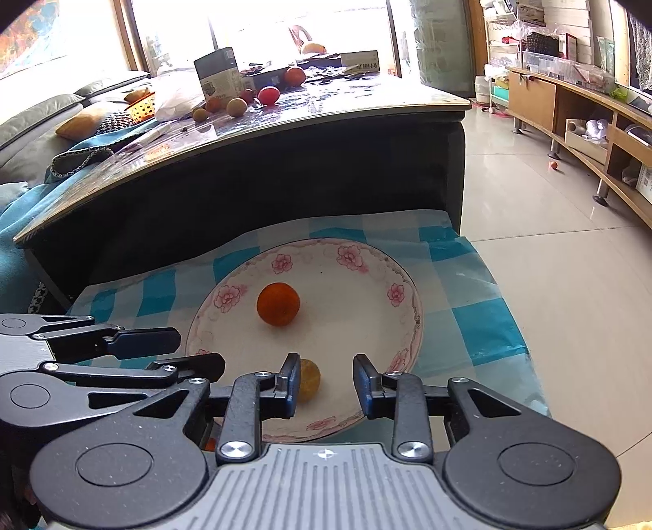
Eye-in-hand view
**Question:** Compare the surface at (421, 202) with the surface at (577, 345): which one is closer to the camera?
A) the surface at (421, 202) B) the surface at (577, 345)
**Answer:** A)

**Question:** how far away is the surface at (337, 347) from the camera in this shot
A) 9 in B) 14 in
**Answer:** A)

**Question:** What is the distance between the camera and the surface at (316, 147)?
A) 3 in B) 10 in C) 6 in D) 17 in
**Answer:** B)

**Question:** Let me know the depth of the surface at (501, 331).
A) 13 in B) 22 in C) 36 in D) 8 in
**Answer:** D)

**Question:** Is it the surface at (226, 115) or the surface at (359, 359) that's closer to the camera?
A) the surface at (226, 115) B) the surface at (359, 359)
**Answer:** B)

